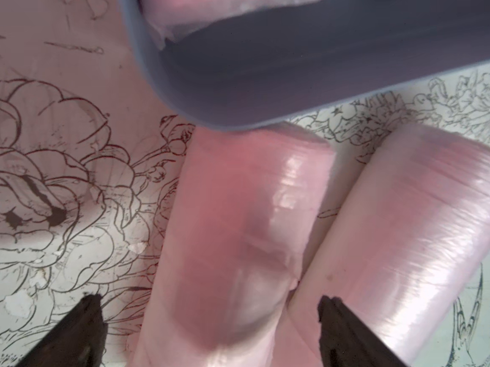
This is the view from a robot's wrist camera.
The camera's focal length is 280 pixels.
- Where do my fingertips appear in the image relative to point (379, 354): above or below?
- above
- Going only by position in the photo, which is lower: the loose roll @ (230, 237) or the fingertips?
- the fingertips
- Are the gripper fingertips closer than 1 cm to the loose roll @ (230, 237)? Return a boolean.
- false
